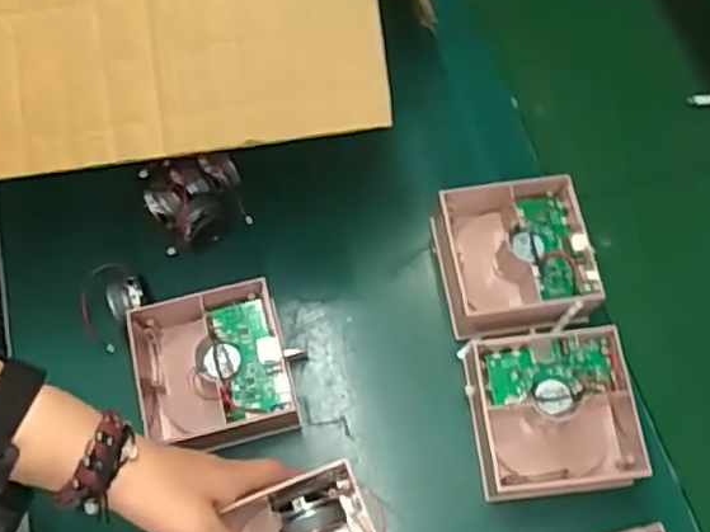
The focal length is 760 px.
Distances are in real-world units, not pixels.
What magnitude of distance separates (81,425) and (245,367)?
0.15 meters

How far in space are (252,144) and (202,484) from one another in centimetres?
20.3

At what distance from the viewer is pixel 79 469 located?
38.7 cm

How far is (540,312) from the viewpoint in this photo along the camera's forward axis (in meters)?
0.54

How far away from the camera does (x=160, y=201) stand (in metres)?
0.59

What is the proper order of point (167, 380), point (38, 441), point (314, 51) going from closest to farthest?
point (38, 441), point (314, 51), point (167, 380)

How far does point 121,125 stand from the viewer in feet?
1.52

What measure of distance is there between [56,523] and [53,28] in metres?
0.36

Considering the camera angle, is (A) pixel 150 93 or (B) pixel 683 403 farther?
(B) pixel 683 403

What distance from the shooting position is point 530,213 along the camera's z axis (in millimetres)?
569

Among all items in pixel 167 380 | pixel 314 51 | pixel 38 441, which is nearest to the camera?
pixel 38 441

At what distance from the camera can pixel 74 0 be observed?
1.531 ft

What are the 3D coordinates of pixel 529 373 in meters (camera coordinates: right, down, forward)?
(0.119, 0.074, 0.524)

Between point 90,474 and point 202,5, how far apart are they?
279 millimetres

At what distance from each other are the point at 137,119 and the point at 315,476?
23.7cm

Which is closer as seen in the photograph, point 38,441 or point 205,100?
point 38,441

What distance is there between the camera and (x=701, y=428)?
0.60m

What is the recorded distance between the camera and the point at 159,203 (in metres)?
0.58

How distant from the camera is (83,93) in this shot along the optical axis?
46.8 cm

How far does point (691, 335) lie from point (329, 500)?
0.33 meters

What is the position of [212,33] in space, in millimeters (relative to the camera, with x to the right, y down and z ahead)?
(-87, -141, 464)

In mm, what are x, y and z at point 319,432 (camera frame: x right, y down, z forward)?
(-26, 120, 550)

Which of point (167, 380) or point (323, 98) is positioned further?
point (167, 380)
